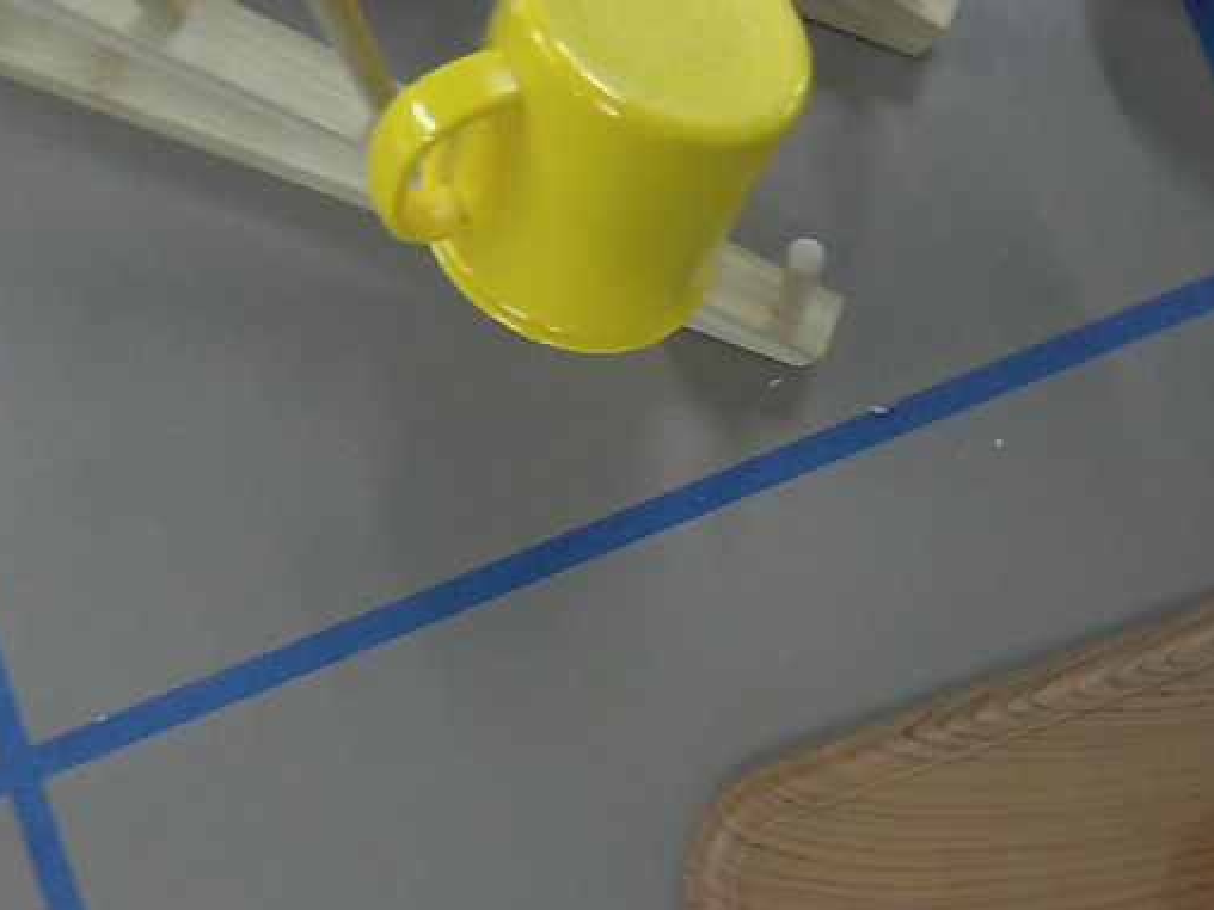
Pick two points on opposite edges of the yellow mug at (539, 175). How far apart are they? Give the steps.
Physical size ≈ 8.1 cm
Edges: (369, 175), (758, 175)
Apparent size = 758 - 369 = 389 px
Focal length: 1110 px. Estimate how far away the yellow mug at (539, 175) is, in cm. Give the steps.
Depth = focal length * physical size / apparent size = 1110 * 8.1 / 389 = 23.1 cm
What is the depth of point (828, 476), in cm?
32.3
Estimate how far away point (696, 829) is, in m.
0.31
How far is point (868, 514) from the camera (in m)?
0.32
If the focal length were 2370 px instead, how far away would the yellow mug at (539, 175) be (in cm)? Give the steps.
Depth = focal length * physical size / apparent size = 2370 * 8.1 / 389 = 49.3 cm
